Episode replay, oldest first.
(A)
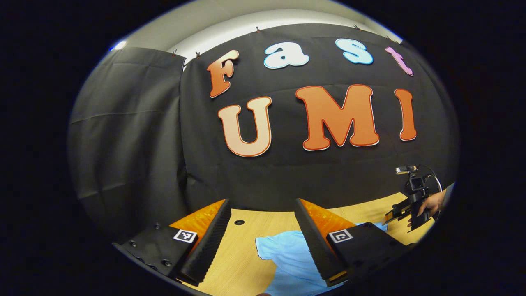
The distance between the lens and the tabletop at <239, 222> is 62.5 centimetres.
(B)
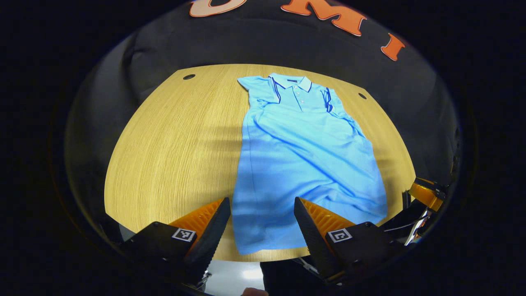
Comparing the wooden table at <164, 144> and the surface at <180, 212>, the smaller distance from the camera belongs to the surface at <180, 212>.
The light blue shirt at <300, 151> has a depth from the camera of 26.4 centimetres.
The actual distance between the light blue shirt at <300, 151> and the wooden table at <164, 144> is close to 31.7 centimetres.
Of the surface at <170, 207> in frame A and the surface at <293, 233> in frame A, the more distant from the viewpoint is the surface at <170, 207> in frame A.
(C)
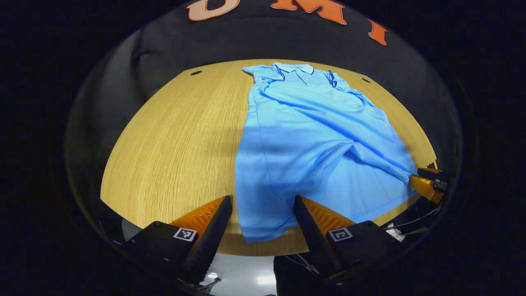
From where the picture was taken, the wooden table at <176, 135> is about 22.0 centimetres away.
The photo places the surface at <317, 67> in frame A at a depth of 52.1 centimetres.
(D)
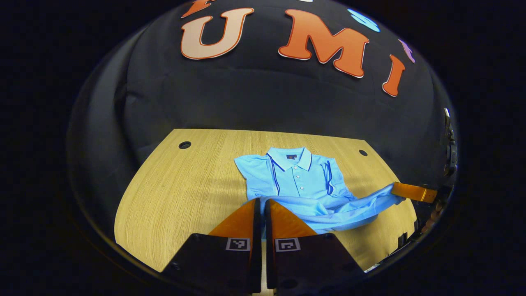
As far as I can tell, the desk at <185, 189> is 32.4 centimetres from the camera.
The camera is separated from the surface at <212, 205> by 29.6 centimetres.
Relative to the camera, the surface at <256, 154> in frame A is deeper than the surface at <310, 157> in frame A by 9.8 centimetres.
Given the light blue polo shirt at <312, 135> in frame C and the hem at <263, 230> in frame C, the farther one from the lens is the light blue polo shirt.
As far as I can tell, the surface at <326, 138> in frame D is 64.6 centimetres from the camera.
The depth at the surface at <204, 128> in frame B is 28.7 centimetres.
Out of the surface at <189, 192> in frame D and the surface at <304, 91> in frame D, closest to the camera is the surface at <189, 192> in frame D.
